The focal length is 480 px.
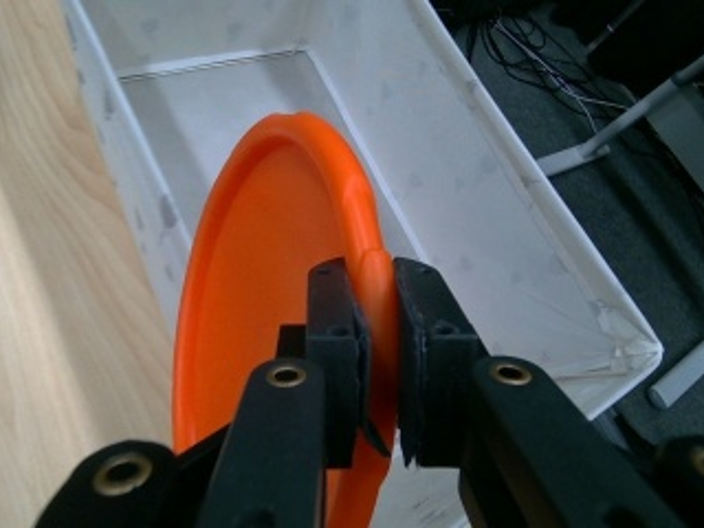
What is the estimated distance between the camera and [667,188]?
1.907 m

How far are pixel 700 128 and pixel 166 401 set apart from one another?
1643mm

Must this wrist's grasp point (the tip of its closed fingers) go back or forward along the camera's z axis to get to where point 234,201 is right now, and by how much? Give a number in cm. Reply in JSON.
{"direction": "forward", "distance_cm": 10.4}

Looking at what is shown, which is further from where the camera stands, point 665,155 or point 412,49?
point 665,155

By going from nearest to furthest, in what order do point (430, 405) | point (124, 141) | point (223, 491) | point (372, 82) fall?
point (223, 491), point (430, 405), point (124, 141), point (372, 82)

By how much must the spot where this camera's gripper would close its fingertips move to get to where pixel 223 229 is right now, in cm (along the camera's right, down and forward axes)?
(-6.5, -2.3, 11.3)

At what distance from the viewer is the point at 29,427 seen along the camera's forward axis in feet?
1.160

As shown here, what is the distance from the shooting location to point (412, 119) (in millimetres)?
481

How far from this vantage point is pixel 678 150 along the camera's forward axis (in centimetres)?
149.2

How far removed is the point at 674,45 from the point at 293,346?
213.1 cm

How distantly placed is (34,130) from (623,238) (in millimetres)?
1800

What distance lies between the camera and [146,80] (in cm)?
49.3

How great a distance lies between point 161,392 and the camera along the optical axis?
394mm

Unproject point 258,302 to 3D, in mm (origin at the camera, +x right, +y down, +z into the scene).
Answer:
(-40, 16, 203)

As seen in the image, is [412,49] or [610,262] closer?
[412,49]

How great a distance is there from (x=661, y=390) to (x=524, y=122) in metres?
0.999

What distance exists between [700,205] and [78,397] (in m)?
2.205

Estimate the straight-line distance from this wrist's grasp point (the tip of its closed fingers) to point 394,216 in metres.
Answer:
0.433

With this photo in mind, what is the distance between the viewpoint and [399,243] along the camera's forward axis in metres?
0.529

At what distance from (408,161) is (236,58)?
23.3 centimetres

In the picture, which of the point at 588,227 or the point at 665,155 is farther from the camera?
the point at 665,155

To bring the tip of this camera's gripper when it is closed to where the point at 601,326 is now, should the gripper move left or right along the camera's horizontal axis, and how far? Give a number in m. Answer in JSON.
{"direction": "right", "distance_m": 0.189}

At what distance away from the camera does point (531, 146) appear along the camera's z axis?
1737 mm

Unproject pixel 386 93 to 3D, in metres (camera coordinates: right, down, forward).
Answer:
(0.035, -0.178, 0.501)

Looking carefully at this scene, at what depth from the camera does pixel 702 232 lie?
187.3 cm

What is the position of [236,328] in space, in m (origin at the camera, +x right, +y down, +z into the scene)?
(-0.053, 0.030, 0.216)

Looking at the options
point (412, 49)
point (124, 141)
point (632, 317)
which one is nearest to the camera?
point (124, 141)
